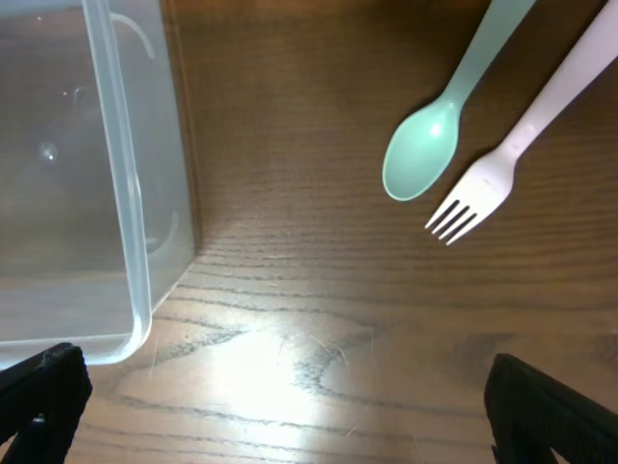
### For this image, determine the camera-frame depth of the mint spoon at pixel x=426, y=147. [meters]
0.229 m.

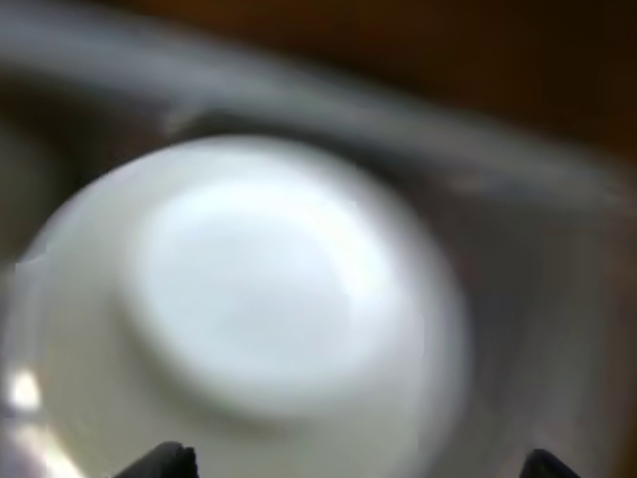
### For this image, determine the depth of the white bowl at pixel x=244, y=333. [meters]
0.235 m.

